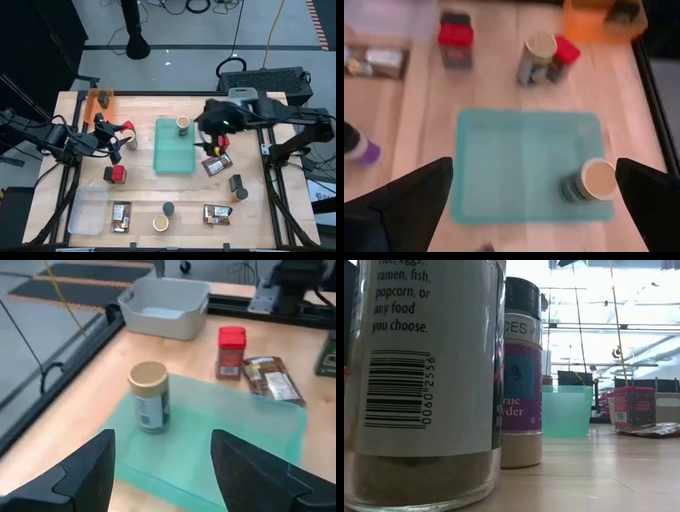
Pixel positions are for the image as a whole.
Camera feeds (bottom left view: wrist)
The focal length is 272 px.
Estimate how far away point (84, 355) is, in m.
0.612
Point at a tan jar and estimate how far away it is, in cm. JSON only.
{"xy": [148, 396], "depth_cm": 38.5}
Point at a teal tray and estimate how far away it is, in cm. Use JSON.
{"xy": [260, 426], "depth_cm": 42.3}
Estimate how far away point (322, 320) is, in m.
0.584
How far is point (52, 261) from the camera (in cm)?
358.2
